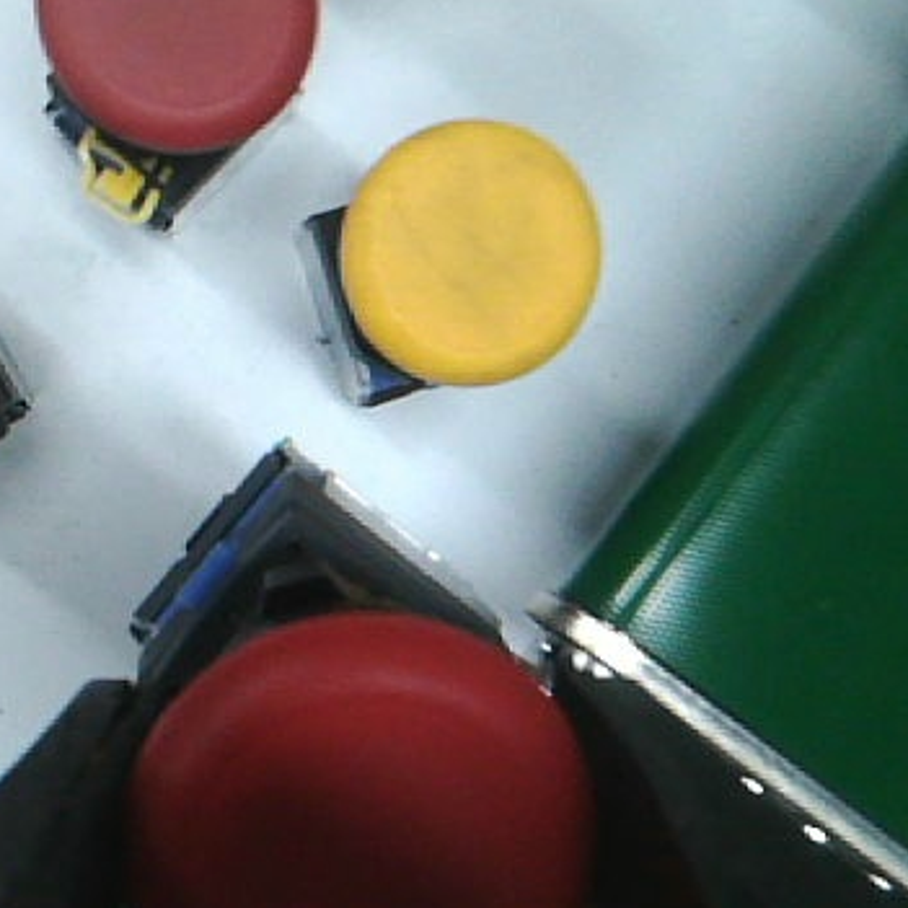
Question: As the image shows it, is the red button located at x=174, y=11 left or right of the yellow button located at x=472, y=234?
A) right B) left
Answer: B) left

Question: Does the yellow button located at x=472, y=234 come in wider than 0.62 inches?
A) Yes B) No
Answer: A) Yes

Question: With the yellow button located at x=472, y=234 as the fixed target, is the red button located at x=174, y=11 moved down or up in the image?
A) down B) up
Answer: A) down

